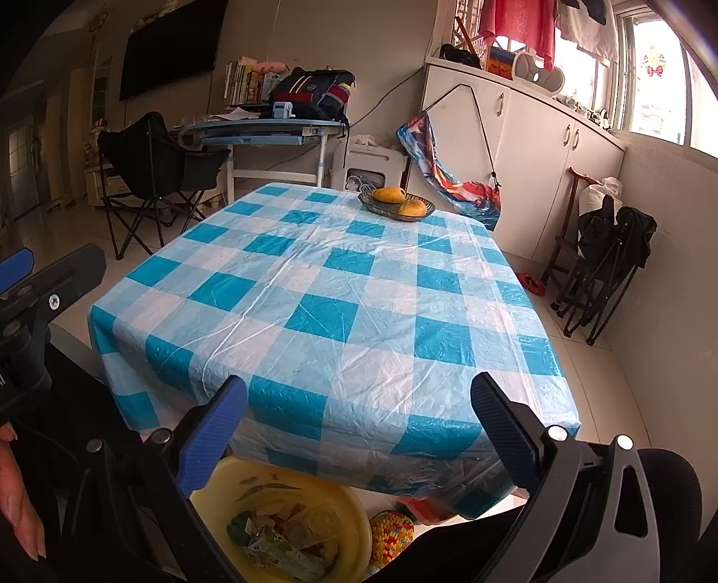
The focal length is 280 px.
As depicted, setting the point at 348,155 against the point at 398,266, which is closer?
the point at 398,266

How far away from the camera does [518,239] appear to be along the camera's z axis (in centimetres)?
128.3

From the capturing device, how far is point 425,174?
3.826 feet

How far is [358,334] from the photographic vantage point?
0.230 metres

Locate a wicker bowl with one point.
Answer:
(392, 208)

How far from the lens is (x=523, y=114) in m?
0.912

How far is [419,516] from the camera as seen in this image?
0.303 metres

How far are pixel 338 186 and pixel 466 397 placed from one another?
1.326 meters

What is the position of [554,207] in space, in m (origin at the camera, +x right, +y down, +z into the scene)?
(1.034, -0.493, 1.130)

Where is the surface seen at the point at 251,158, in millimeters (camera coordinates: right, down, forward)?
(-675, -889, 1461)

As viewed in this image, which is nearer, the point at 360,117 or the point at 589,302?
the point at 589,302

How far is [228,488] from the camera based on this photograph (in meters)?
0.271

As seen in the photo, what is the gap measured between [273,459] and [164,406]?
148 millimetres

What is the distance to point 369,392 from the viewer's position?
181mm

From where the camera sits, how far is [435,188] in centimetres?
118.8

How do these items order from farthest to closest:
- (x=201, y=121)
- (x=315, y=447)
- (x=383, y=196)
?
(x=201, y=121) > (x=383, y=196) > (x=315, y=447)

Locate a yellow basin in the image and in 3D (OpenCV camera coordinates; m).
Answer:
(278,493), at (-0.130, 0.312, 0.353)

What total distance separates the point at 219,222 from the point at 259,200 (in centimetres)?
11.9

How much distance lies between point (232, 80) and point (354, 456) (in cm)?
175.7

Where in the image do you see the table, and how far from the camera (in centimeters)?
(341, 296), 27.1 centimeters
